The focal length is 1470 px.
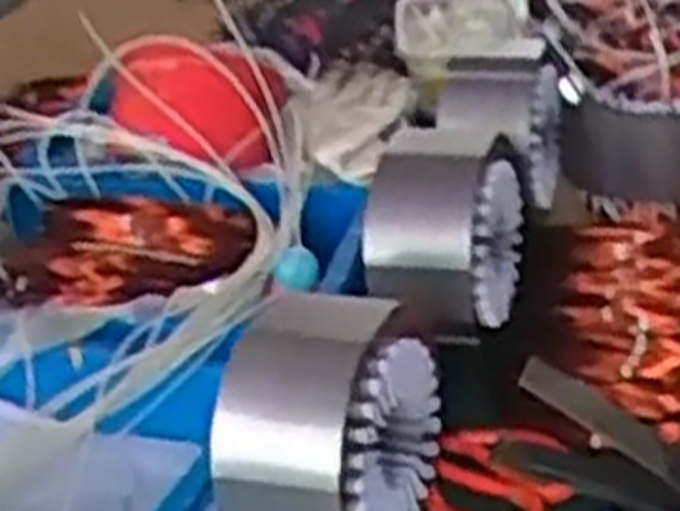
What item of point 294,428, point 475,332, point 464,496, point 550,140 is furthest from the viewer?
point 550,140

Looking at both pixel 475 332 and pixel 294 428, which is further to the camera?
pixel 475 332

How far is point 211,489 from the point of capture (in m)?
0.778

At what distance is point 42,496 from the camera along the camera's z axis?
0.821m

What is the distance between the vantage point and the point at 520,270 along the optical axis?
104.9 cm

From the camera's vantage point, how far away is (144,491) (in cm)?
86.3

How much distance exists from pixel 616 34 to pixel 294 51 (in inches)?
15.44

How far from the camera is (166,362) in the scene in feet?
2.843

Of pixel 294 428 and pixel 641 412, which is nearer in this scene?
pixel 294 428

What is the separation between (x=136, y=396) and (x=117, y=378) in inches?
0.60

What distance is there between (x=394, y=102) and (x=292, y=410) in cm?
48.8

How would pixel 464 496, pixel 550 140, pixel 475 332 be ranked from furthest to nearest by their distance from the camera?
pixel 550 140 → pixel 475 332 → pixel 464 496

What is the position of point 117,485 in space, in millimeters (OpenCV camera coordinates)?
(-125, 130, 855)

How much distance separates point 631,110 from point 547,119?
6.8cm

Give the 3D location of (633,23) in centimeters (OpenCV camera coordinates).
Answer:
(25.0, -19.8, 123.4)

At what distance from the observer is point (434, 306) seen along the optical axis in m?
0.923

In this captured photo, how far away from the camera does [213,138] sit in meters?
1.183

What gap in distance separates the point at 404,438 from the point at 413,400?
2.2 centimetres

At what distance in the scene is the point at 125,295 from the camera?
94.3 cm

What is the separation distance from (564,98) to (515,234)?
0.191 meters

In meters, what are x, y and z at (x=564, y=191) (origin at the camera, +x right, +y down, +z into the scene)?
(0.178, -0.051, 1.159)

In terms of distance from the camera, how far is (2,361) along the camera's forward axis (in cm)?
90.4

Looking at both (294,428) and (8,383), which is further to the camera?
(8,383)
